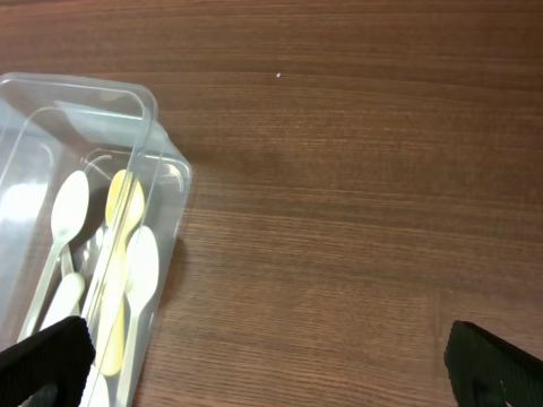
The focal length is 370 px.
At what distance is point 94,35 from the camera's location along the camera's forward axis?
14.83 inches

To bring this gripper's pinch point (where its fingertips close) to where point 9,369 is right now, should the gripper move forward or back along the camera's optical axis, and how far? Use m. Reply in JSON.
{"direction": "back", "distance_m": 0.029}

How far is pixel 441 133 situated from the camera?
0.952 feet

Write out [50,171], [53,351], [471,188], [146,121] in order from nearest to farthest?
1. [53,351]
2. [146,121]
3. [471,188]
4. [50,171]

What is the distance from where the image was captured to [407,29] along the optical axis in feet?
1.05

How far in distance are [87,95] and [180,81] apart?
0.374ft

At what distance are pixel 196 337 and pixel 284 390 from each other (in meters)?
0.07

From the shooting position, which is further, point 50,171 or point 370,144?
point 50,171

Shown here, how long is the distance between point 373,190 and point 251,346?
14.9 centimetres

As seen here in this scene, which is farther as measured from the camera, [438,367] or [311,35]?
[311,35]

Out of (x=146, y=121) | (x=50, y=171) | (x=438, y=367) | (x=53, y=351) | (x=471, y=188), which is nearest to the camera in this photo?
(x=53, y=351)

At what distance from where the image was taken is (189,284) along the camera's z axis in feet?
0.94

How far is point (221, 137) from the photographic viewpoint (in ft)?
1.05

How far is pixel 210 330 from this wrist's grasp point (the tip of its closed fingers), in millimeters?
196

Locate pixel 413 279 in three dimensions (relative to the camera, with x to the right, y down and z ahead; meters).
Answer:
(0.102, 0.055, 0.263)

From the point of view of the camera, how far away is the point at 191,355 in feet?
0.89

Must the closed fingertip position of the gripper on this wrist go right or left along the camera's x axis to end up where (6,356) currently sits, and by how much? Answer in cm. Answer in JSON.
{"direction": "left", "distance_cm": 4.9}

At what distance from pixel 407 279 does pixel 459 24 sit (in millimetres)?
225

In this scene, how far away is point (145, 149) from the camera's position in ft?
0.75

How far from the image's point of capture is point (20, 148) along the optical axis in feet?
0.93

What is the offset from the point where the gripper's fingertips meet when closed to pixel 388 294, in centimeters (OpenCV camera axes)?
(8.5, 3.1, 16.8)

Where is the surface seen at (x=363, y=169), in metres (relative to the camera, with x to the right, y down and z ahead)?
(0.073, -0.027, 0.292)

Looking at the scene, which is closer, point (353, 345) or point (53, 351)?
point (53, 351)

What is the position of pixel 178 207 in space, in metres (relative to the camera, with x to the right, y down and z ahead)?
(-0.078, 0.003, 0.307)

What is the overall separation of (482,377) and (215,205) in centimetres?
24.4

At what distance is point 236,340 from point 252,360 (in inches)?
0.70

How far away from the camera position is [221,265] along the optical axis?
28.8 centimetres
